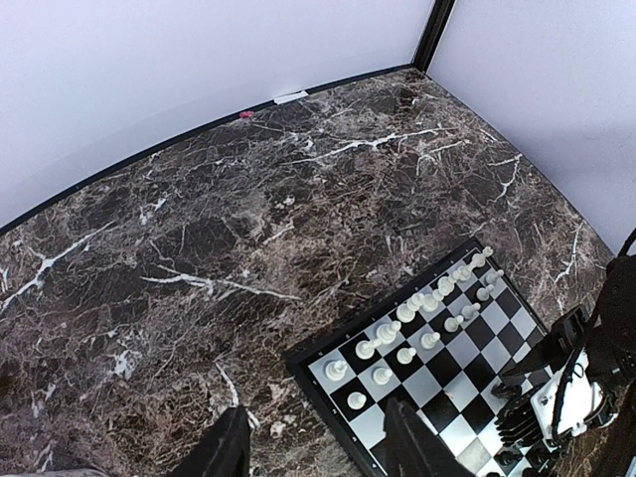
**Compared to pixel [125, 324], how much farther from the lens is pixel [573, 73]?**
133 mm

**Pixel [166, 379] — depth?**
284 mm

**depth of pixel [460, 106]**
599 mm

